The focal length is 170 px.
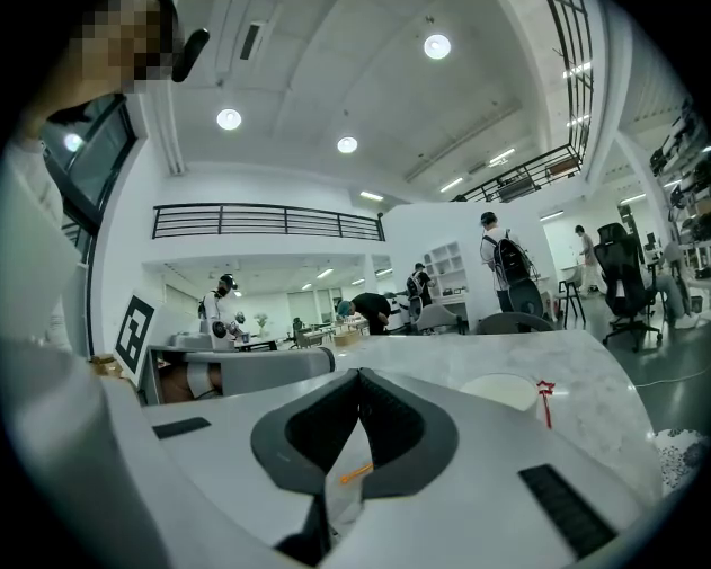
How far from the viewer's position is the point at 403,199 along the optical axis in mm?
5788

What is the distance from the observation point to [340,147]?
366.7cm

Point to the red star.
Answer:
[544, 387]

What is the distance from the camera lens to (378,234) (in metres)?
5.109

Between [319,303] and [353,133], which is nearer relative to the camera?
[353,133]

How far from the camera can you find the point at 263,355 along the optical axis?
0.102 m

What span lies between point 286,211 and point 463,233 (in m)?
4.053

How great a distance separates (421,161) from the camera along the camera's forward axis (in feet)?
16.972

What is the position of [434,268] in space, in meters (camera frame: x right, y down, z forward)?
(1.832, -0.371, 3.736)

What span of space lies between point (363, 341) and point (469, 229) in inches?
140.15

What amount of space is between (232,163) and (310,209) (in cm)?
239.1

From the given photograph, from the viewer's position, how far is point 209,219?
9.499 ft

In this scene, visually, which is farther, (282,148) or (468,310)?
(282,148)

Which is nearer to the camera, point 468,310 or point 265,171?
point 468,310

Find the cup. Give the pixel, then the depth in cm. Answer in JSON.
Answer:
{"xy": [498, 391], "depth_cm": 12.2}

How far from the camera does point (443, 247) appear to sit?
353.4 centimetres

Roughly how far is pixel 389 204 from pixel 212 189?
5.509 m

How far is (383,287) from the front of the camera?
5527 millimetres

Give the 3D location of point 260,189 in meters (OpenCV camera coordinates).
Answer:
(-2.323, -2.324, 3.582)
